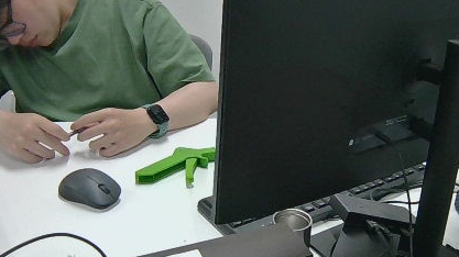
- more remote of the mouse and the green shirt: the green shirt
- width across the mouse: 6.5cm
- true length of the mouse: 9.4cm
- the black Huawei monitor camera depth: 57.3cm
